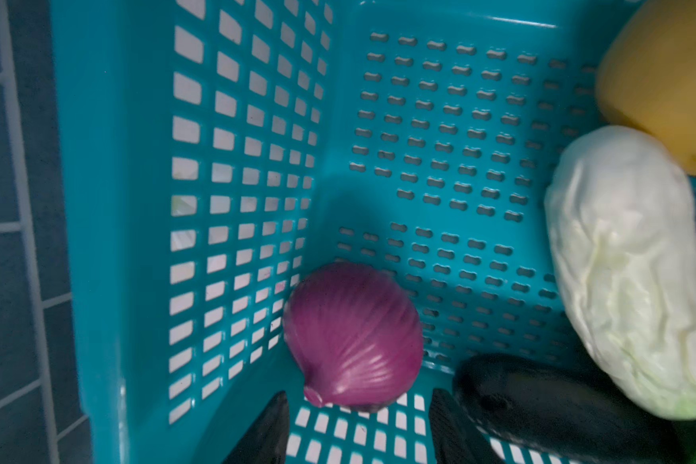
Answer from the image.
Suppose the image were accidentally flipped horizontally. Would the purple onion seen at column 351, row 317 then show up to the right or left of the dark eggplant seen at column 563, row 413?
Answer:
right
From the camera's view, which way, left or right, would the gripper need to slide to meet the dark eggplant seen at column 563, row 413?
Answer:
right
